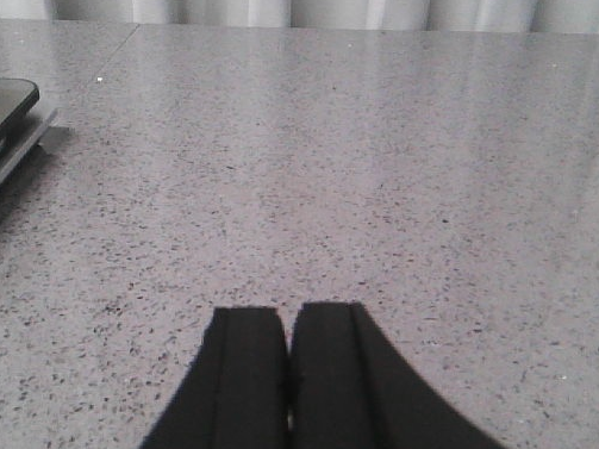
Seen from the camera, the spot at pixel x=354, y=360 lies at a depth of 3.6 inches.
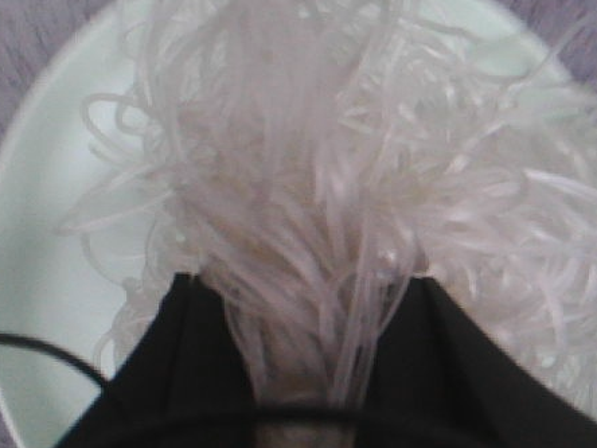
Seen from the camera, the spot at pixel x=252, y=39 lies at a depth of 6.0 inches.
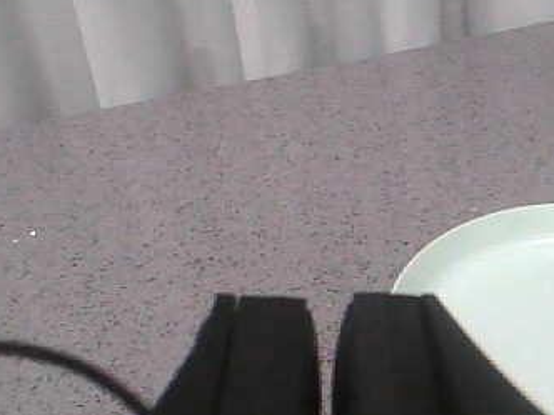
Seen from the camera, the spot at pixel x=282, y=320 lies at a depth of 4.2 inches.
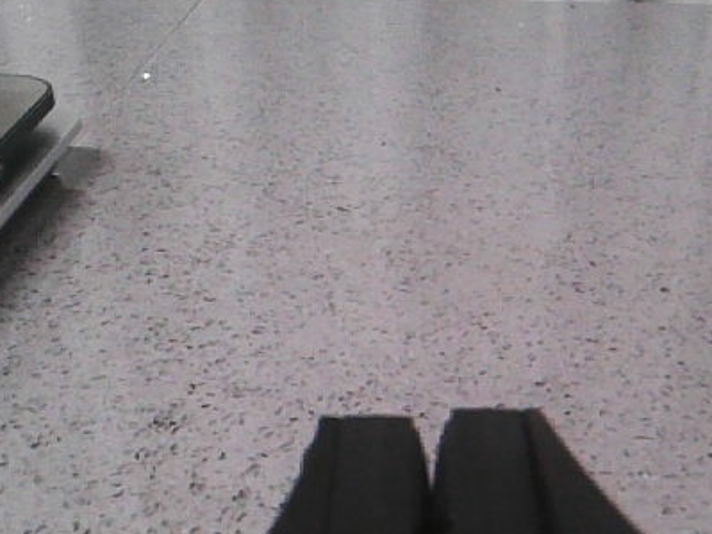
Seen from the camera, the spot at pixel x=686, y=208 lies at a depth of 14.0 inches.
